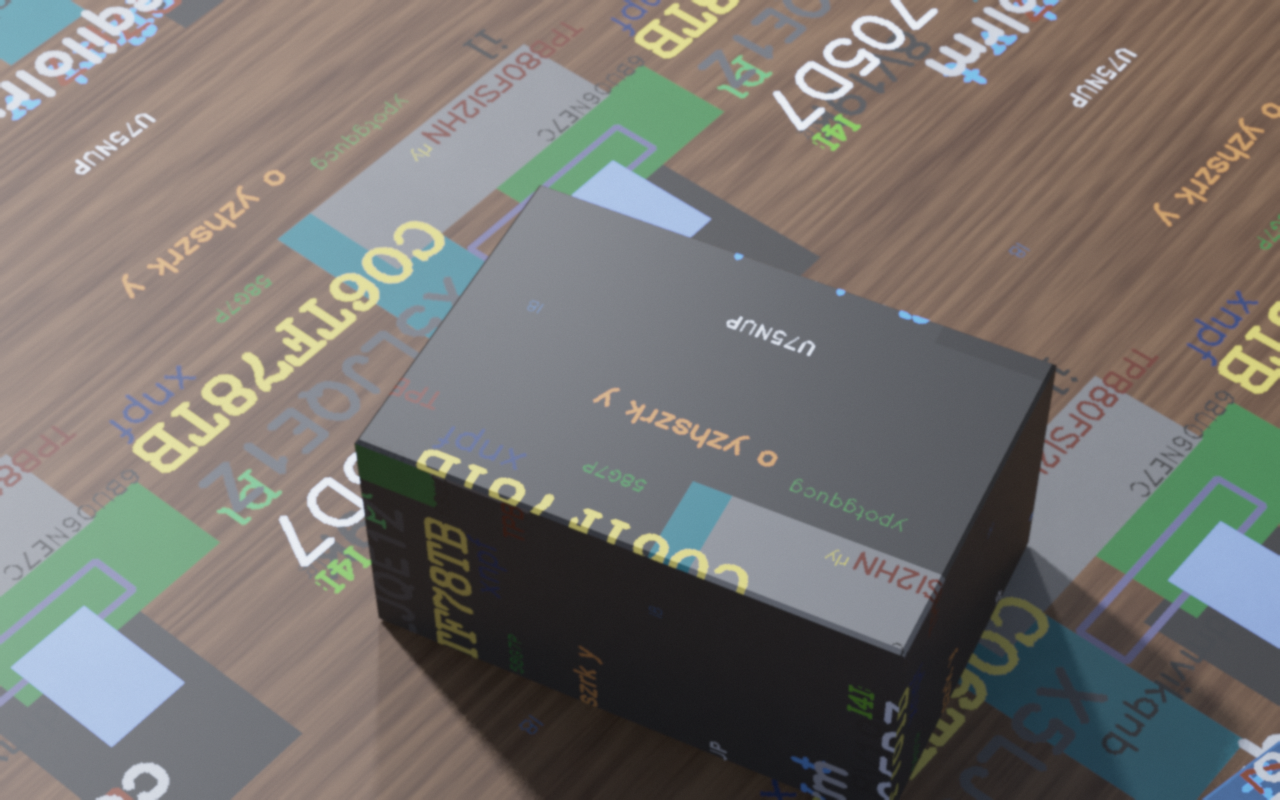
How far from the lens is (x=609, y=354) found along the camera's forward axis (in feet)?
1.83

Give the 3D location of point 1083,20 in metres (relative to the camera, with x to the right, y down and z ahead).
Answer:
(0.112, -0.096, 0.706)

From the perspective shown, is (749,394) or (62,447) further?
(62,447)

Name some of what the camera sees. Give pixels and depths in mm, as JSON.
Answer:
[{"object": "box", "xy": [705, 495], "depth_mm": 533}]

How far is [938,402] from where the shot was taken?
21.55 inches

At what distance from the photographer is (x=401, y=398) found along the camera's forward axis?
0.55 m

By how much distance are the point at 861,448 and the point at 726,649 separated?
0.154 ft

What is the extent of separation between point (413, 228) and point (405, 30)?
0.07 metres

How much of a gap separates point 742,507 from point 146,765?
0.14 metres

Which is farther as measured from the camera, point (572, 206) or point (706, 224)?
point (706, 224)

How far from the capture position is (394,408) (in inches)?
21.57

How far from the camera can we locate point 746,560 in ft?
1.72

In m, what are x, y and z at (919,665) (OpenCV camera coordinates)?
(0.053, 0.050, 0.527)

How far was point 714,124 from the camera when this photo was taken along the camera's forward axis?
0.68 meters

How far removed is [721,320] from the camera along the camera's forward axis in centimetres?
56.2

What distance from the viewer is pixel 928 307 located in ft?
2.11

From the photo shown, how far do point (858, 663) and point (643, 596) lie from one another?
4.5 centimetres

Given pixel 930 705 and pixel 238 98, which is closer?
pixel 930 705
